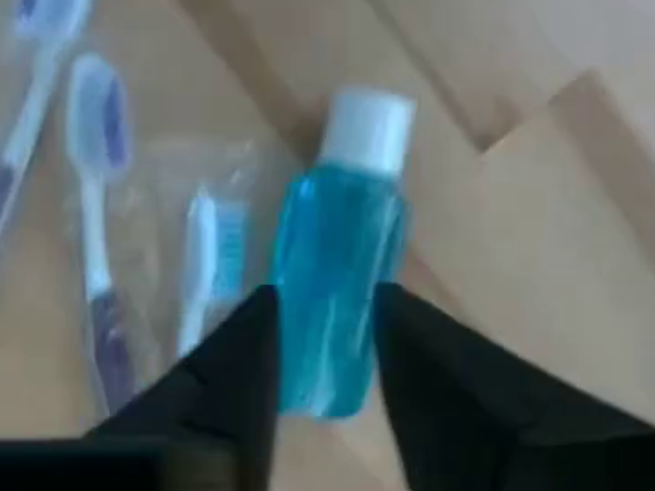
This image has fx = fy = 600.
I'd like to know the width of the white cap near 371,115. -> 21 millimetres
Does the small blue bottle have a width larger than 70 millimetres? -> No
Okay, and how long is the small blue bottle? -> 84 millimetres
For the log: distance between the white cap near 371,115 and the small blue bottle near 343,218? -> 28 millimetres
